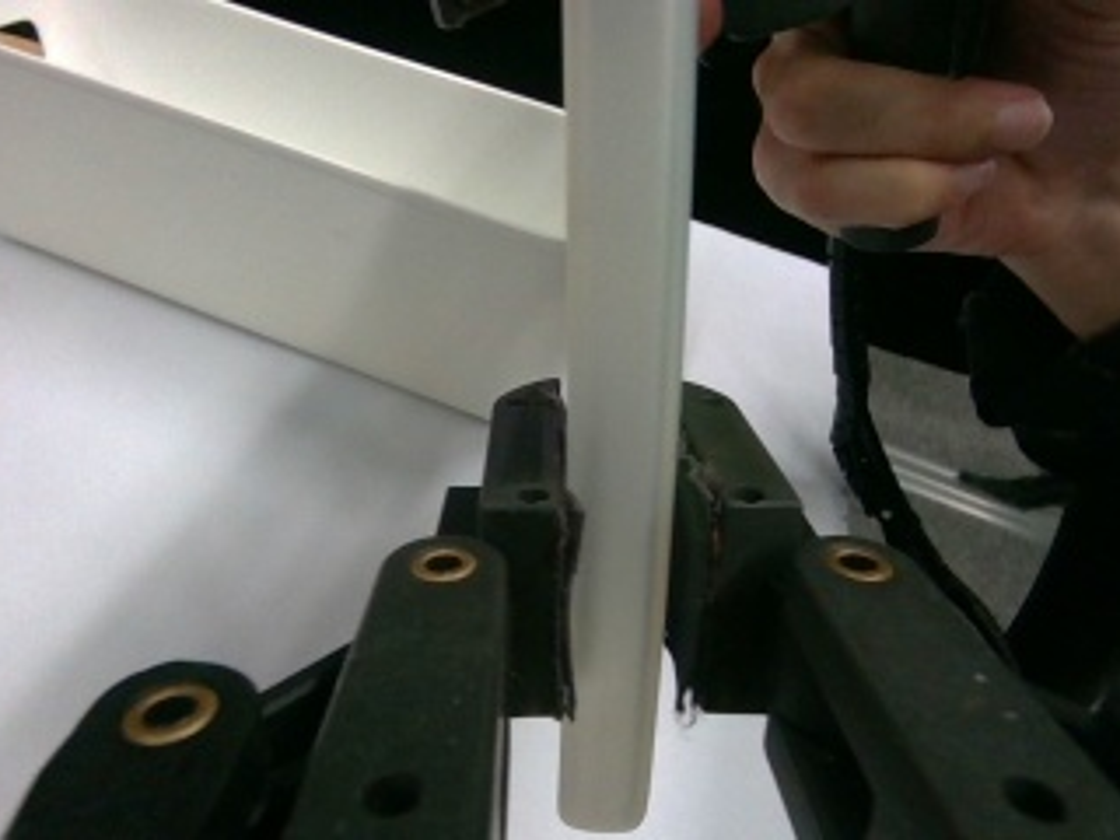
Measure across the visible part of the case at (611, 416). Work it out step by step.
Actual size ≈ 1.1 cm
Endpoints: (570, 416), (678, 416)
Size in pixels = 678 - 570 = 108 px
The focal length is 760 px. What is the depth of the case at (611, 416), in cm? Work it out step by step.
Distance = focal length × actual size / size in pixels = 760 × 1.1 / 108 = 7.7 cm
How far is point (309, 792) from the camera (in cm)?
4.8
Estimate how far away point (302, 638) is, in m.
0.231
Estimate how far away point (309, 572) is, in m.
0.247
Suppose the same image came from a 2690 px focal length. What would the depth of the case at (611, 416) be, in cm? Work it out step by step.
Distance = focal length × actual size / size in pixels = 2690 × 1.1 / 108 = 27.4 cm
